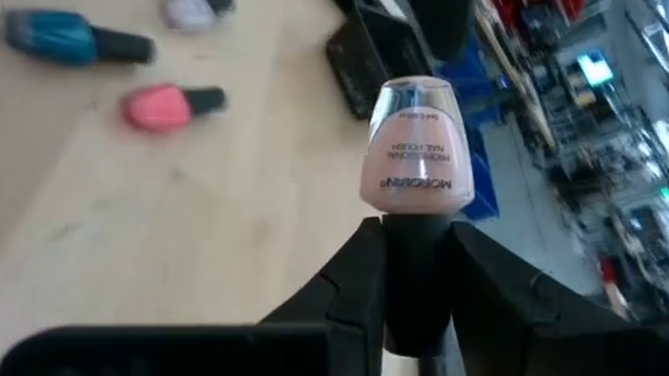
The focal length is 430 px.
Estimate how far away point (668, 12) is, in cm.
428.5
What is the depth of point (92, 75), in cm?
21.0
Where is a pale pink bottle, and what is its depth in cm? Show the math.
Pixel: (418, 161)
Edge pixels: (369, 144), (467, 146)
Size in the image = sqrt((467 - 369)^2 + (146 - 144)^2) = 98 px
Actual size ≈ 2.3 cm
Distance from the camera = focal length * actual size / size in the image = 430 * 2.3 / 98 = 10.1 cm
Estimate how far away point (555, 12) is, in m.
4.24
